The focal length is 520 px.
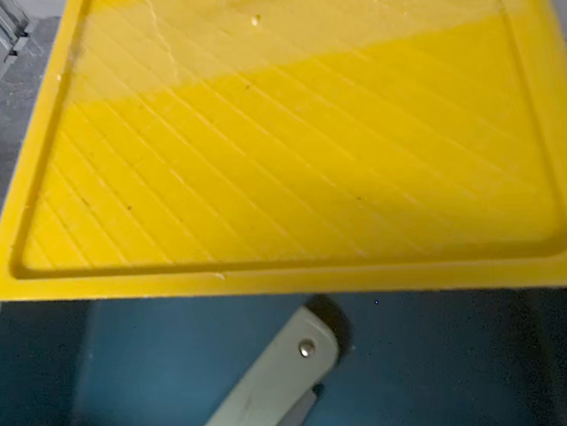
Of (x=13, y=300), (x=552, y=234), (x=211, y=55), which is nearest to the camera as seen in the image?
(x=552, y=234)

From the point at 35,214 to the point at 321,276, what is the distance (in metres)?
0.101

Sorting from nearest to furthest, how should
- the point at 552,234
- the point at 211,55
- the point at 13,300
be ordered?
the point at 552,234, the point at 13,300, the point at 211,55

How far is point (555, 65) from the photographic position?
0.152m

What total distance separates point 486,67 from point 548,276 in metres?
0.059

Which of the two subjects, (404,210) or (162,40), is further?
(162,40)

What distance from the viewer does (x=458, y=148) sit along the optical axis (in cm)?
14.8

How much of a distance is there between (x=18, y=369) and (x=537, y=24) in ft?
0.637

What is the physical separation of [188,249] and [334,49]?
7.7 cm

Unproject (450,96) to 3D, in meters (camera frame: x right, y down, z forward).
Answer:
(0.046, -0.032, 0.155)

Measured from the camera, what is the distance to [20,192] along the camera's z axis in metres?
0.172

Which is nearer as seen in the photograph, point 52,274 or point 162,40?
point 52,274

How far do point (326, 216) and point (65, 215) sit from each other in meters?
0.087

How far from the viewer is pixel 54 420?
193 millimetres

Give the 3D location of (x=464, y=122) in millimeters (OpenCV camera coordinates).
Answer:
(49, -24, 151)

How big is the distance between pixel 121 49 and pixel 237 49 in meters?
0.050

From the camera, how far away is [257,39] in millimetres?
180

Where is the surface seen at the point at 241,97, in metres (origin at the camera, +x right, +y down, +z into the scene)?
(-0.015, -0.036, 0.171)

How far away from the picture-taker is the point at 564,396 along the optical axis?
0.180m

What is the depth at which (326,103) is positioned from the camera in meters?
0.162

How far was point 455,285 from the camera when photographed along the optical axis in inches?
5.17

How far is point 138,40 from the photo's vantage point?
194mm

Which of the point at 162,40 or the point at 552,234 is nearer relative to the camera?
the point at 552,234
